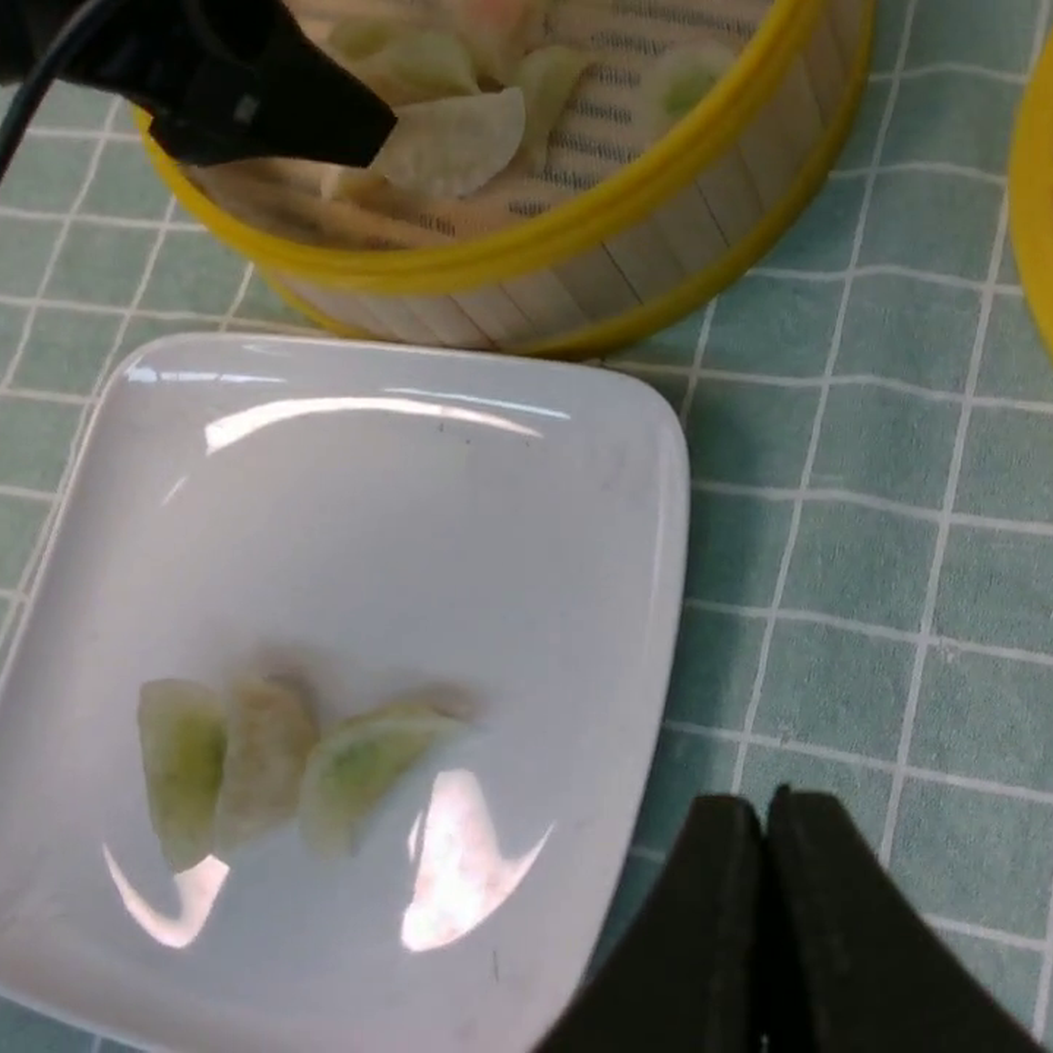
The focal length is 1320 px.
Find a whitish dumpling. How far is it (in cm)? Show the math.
Pixel: (179, 707)
Endpoints: (182, 680), (182, 870)
Size in the image = 870 − 680 = 190 px
Real size ≈ 6.1 cm
Distance = focal length × real size ÷ size in the image = 1320 × 6.1 ÷ 190 = 42.4 cm
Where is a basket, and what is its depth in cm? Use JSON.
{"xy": [613, 239], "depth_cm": 40.8}
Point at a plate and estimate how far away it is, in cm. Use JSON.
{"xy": [386, 516], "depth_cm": 46.3}
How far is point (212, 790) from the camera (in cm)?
43.1
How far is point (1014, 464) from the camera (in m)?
0.41
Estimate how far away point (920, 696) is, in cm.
39.2
